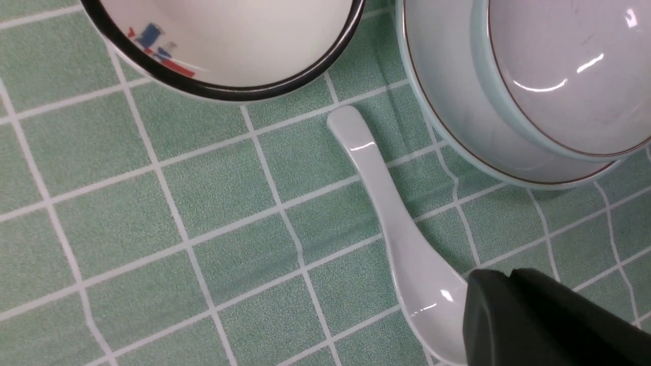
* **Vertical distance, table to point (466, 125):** 17mm.
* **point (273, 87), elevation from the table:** 54mm.
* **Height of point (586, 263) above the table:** 0mm.
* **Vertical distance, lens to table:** 233mm.
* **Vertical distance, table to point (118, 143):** 0mm.
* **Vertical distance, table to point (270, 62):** 33mm.
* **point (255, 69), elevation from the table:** 37mm.
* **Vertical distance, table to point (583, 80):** 18mm.
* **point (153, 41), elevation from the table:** 30mm.
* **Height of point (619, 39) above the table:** 28mm.
